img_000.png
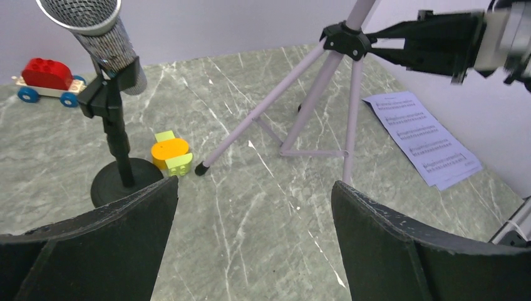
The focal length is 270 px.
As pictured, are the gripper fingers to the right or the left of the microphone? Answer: right
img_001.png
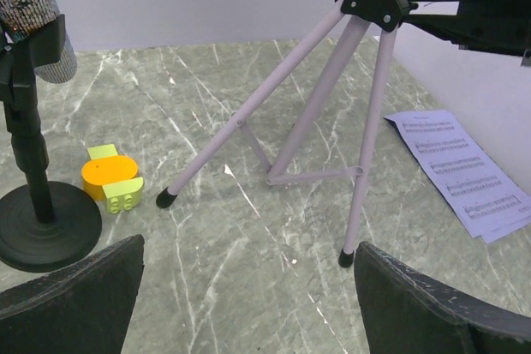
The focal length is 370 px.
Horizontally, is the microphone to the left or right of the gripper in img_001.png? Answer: left
